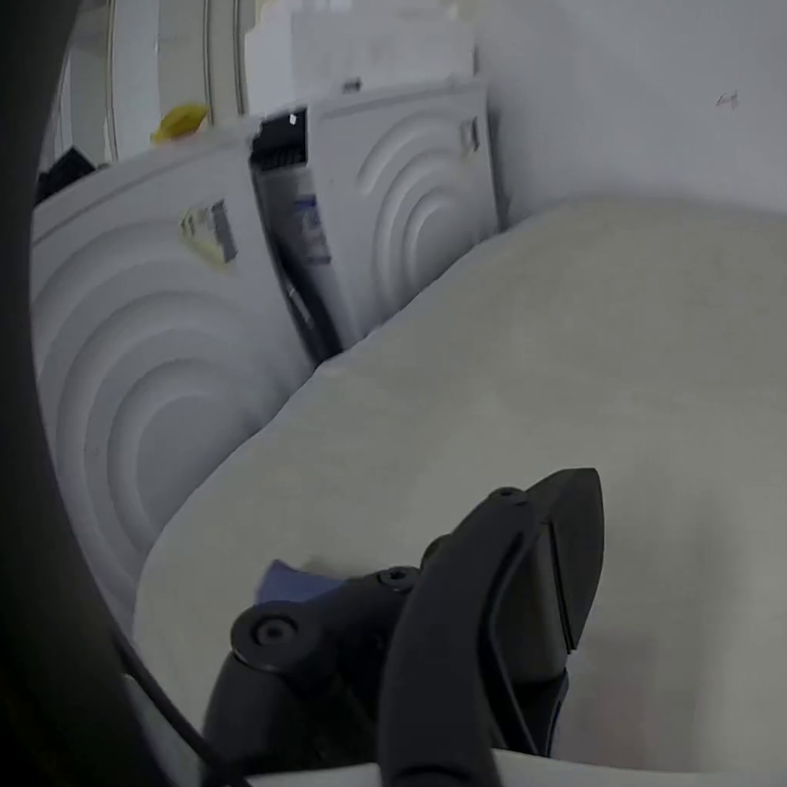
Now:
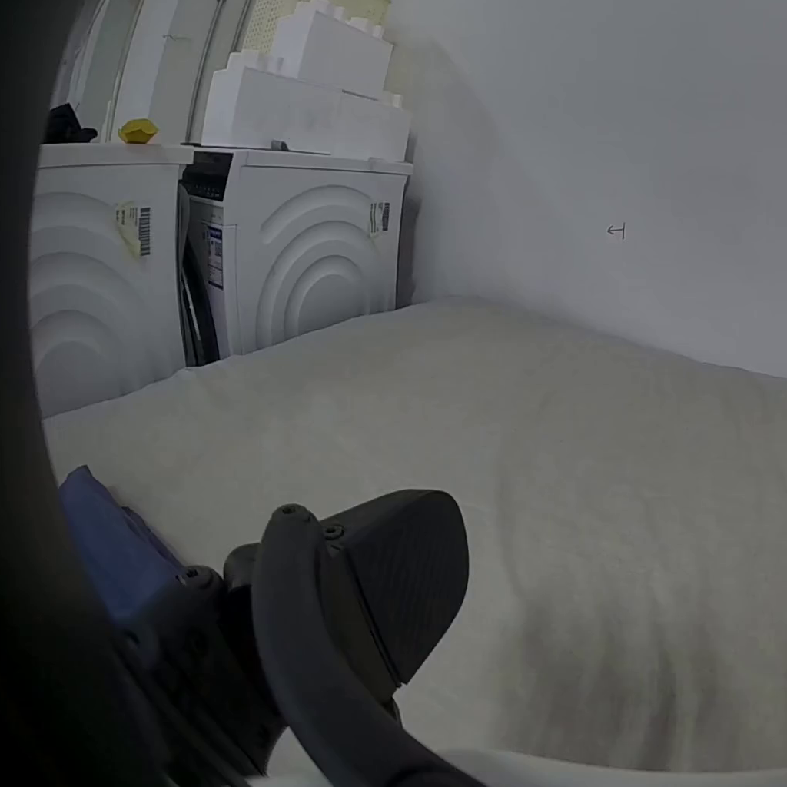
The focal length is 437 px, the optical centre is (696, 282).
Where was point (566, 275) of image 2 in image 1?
[679, 153]
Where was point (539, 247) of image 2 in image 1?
[646, 129]
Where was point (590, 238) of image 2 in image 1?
[700, 112]
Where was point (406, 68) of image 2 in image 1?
out of view
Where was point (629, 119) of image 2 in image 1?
out of view
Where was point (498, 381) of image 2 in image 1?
[679, 269]
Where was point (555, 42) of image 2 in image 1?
out of view
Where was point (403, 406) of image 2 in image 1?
[608, 318]
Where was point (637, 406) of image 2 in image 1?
out of view
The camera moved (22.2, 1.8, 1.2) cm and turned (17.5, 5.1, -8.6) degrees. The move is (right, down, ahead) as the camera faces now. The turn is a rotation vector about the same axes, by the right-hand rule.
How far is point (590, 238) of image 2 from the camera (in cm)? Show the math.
Match in image 1: (700, 112)
Lens distortion: too large to triangulate
Depth by eye ≈ 108.5 cm
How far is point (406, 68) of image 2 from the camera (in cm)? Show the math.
Match in image 1: out of view, so can't triangulate
Depth by eye ≈ 105.4 cm
